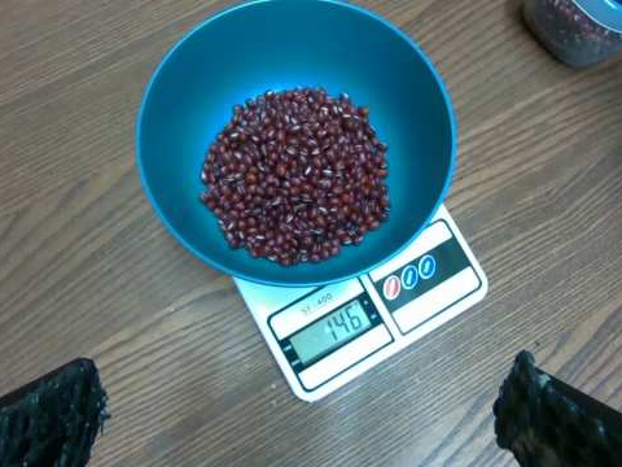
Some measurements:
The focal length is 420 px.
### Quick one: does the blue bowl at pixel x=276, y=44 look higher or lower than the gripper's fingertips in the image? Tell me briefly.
In the image, the blue bowl at pixel x=276, y=44 appears higher than the gripper's fingertips.

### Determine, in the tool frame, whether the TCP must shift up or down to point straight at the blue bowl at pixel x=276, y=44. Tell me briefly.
Go up.

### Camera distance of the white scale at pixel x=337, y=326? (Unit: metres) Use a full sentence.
In camera coordinates, the white scale has a depth of 0.279 m.

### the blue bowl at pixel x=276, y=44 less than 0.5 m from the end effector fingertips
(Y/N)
Y

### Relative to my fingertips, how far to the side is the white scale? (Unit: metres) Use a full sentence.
Compared with the fingertips, the white scale sits off to the side by 0.020 m right.

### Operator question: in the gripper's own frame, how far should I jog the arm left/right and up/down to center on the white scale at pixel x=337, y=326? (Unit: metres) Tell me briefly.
Shift 0.020 m right and 0.105 m down.

